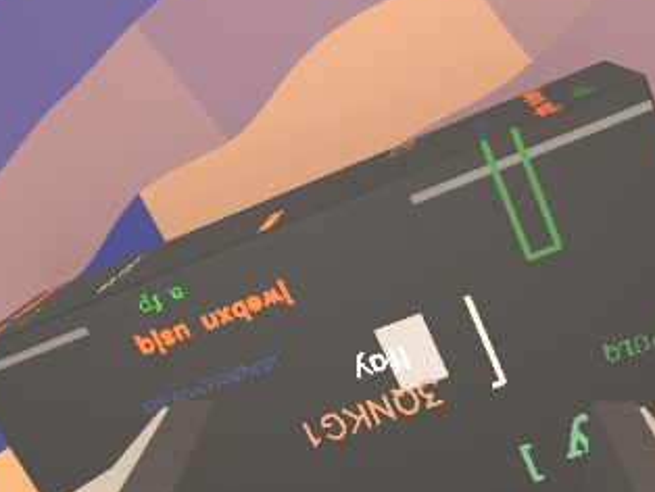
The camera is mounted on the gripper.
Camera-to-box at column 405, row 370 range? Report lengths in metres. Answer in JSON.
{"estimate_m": 0.174}
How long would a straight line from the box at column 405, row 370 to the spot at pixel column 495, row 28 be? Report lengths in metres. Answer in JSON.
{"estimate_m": 0.090}
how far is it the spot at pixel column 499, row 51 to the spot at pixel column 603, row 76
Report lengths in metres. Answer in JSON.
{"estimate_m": 0.033}
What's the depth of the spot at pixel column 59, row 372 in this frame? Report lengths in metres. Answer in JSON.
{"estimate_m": 0.188}
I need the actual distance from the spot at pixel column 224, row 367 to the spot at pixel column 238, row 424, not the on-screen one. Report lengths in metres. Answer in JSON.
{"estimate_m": 0.015}
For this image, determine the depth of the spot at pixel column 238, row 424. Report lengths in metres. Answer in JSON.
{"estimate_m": 0.185}
